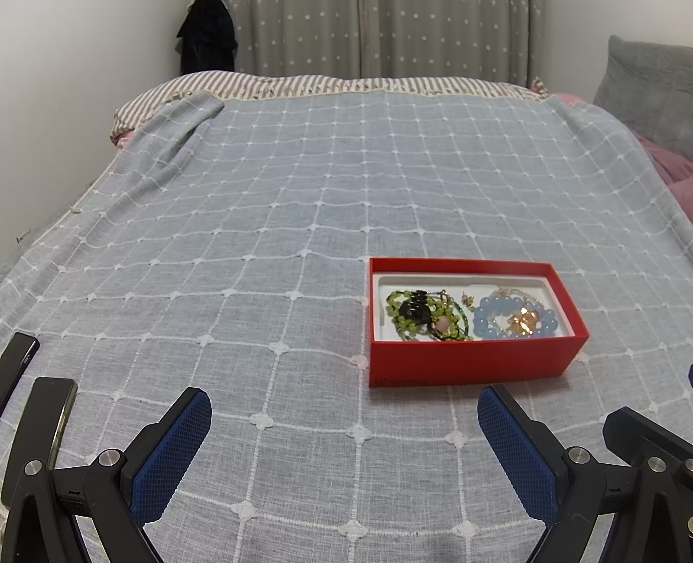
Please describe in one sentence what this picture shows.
An open red box containing beaded jewellery rests on a bed covered with a grey-blue checked blanket, with the gripper's jaws in the foreground and curtains in the background.
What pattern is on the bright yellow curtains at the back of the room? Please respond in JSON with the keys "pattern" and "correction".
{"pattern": "light dots", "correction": "The curtains are greyish-beige, not bright yellow."}
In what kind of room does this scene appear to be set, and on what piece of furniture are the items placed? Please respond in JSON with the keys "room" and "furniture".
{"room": "bedroom", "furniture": "bed"}
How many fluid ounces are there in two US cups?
16 fluid ounces
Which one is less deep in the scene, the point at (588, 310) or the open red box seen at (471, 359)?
The open red box seen at (471, 359).
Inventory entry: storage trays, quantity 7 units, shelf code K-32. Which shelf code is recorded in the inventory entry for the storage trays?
K-32
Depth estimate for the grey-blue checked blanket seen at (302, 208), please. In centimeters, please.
47.5 cm.
